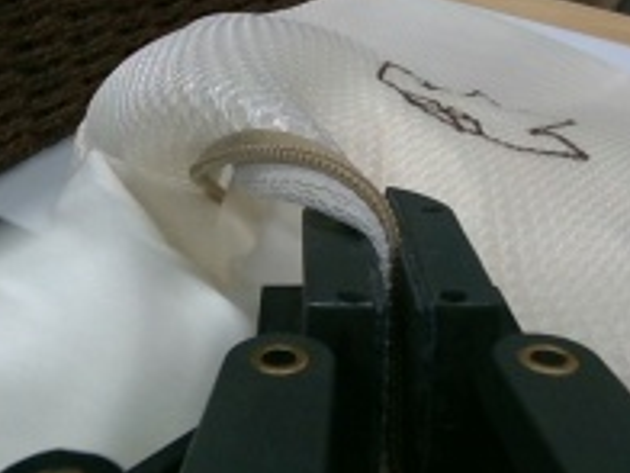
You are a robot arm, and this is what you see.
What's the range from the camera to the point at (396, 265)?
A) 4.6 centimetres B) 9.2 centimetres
B)
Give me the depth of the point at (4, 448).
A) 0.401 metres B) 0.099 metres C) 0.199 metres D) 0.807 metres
B)
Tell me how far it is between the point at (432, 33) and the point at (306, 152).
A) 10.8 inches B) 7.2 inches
A)
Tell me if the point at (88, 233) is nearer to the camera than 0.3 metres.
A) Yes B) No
A)
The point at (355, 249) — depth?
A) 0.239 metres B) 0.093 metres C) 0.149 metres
B)
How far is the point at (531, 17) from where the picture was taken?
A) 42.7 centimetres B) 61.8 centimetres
A)
